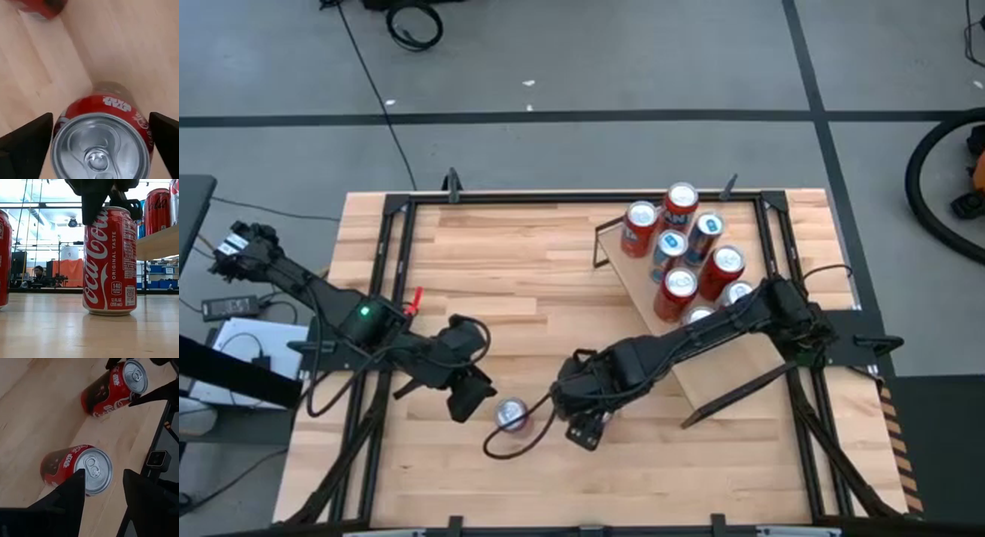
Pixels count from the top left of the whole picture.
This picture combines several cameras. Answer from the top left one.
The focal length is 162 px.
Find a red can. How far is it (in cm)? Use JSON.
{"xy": [101, 134], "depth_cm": 8.3}
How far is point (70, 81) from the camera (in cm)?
20.8
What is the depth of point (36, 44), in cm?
20.8
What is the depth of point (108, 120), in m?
0.08
